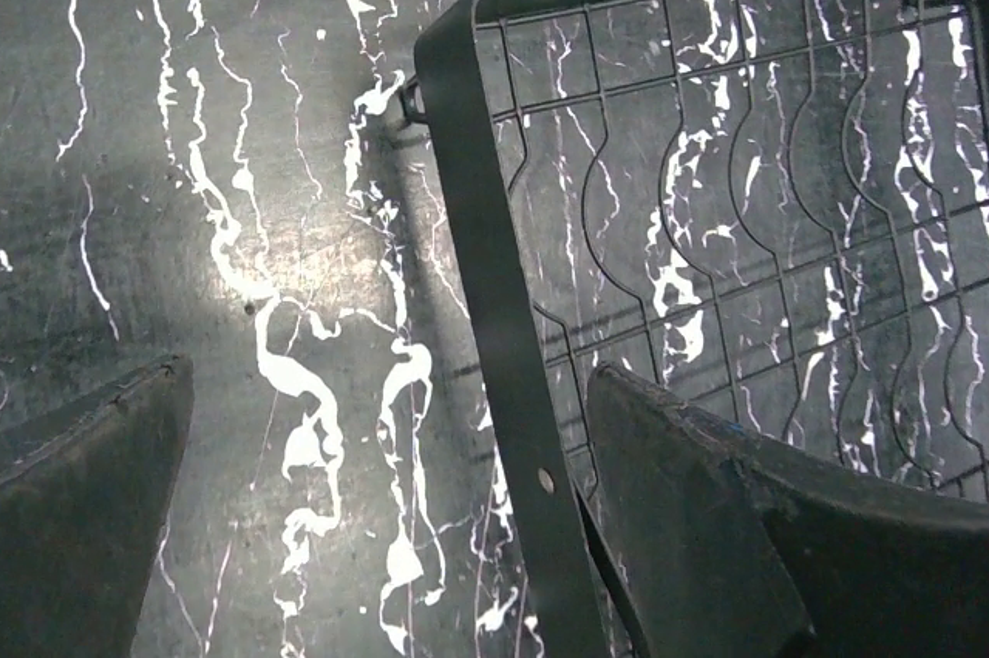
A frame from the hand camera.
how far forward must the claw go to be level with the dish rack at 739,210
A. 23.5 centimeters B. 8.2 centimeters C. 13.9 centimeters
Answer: C. 13.9 centimeters
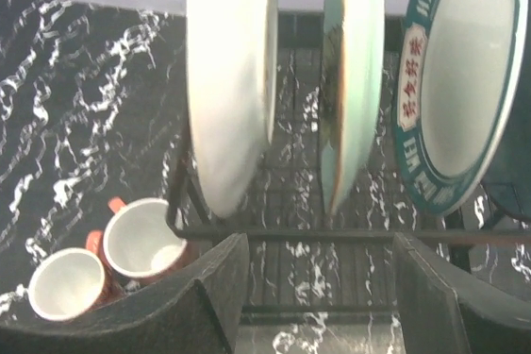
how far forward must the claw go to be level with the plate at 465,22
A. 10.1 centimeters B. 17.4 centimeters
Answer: B. 17.4 centimeters
